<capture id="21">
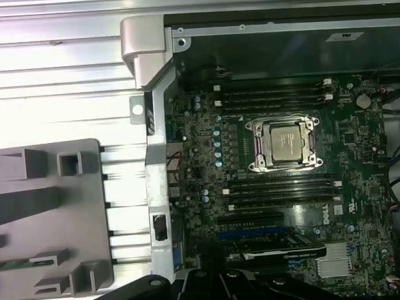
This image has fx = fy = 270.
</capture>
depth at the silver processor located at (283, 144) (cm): 35
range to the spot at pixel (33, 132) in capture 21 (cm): 37
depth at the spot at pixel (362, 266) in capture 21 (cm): 36
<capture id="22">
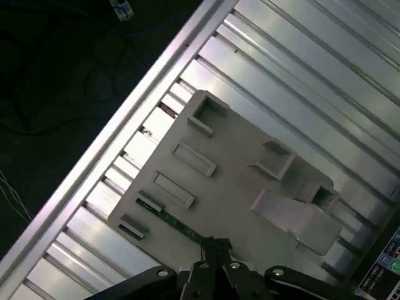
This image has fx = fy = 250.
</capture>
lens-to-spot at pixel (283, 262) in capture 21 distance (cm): 35
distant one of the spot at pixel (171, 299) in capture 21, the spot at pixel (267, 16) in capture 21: spot at pixel (267, 16) in capture 21
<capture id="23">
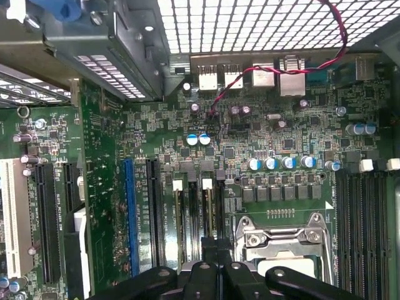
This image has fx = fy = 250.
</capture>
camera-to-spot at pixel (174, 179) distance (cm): 17
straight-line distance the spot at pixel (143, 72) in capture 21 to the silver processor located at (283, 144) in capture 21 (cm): 22
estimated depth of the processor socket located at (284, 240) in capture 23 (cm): 19
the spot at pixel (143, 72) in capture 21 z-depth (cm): 21
